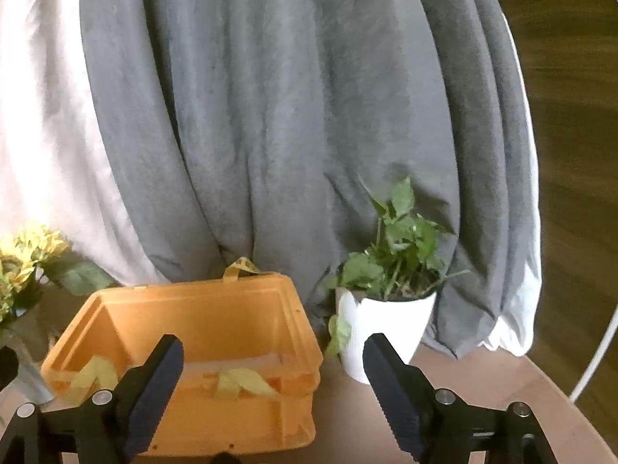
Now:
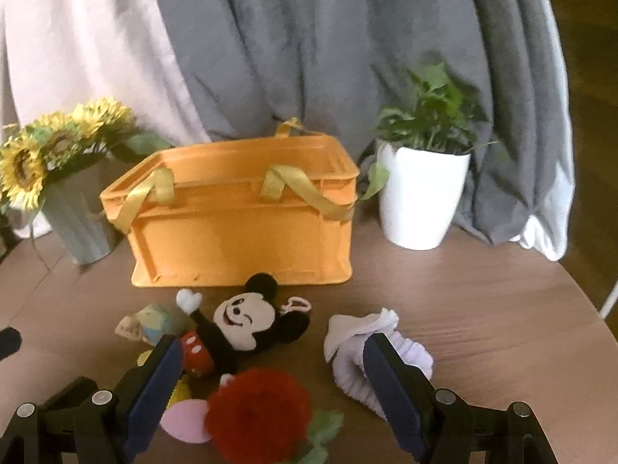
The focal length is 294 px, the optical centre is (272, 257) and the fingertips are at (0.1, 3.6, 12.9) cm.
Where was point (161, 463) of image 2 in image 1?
out of view
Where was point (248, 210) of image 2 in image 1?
[204, 402]
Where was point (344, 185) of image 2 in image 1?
[305, 376]
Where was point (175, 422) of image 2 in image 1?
out of view
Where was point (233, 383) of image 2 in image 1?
out of view
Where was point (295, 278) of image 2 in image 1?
[259, 447]
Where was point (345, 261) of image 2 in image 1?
[308, 422]
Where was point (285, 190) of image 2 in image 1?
[242, 392]
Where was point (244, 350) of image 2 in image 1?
out of view
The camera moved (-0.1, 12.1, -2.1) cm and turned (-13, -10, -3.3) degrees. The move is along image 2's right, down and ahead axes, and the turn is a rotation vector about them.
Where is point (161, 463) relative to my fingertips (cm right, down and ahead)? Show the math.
In image 1: out of view, so can't triangulate
Depth ≈ 18.6 cm
Right of the camera ≈ -9.2 cm
Down from the camera ≈ 17.0 cm
From the fingertips = (right, down, depth) - fingertips = (-9.2, 17.0, 18.6) - (0.1, 3.6, 12.9) = (-9.3, 13.4, 5.7) cm
Between the fingers? no
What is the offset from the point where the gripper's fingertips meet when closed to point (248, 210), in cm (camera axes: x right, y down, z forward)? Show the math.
In image 1: (204, 402)
Lens distortion: too large to triangulate
Depth ≈ 30.0 cm
Right of the camera = (x - centre x) · depth / focal length = (248 - 272) · 30.0 / 294 = -2.4 cm
Down from the camera = (y - centre y) · depth / focal length = (210 - 257) · 30.0 / 294 = -4.8 cm
From the fingertips = (right, down, depth) - fingertips = (-2.4, -4.8, 30.0) - (0.1, 3.6, 12.9) = (-2.5, -8.4, 17.1) cm
Between the fingers? no
